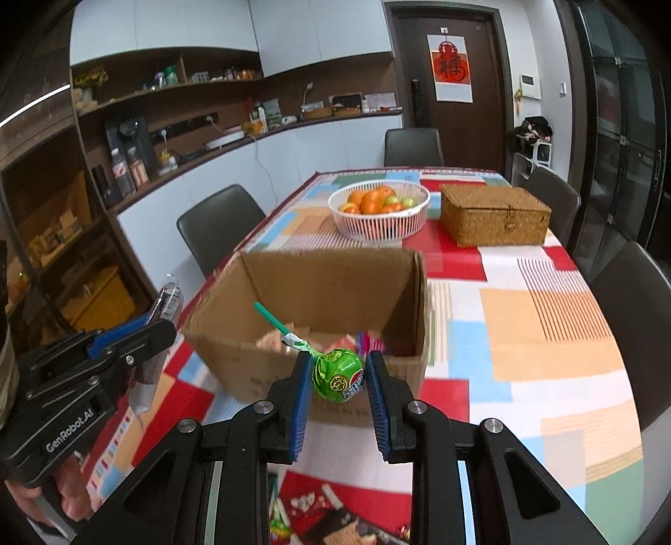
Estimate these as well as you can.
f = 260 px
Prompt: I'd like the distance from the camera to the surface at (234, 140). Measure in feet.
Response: ~4.1 feet.

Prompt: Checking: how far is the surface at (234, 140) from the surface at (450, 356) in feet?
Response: ~5.1 feet.

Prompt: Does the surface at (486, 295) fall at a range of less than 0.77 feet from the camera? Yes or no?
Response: No.

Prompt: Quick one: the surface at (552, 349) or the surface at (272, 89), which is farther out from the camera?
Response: The surface at (272, 89).

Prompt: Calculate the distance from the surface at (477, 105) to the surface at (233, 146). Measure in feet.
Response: ~6.7 feet.

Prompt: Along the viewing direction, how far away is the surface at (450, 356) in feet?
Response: ~1.1 feet.

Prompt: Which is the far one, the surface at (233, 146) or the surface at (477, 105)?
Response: The surface at (477, 105).

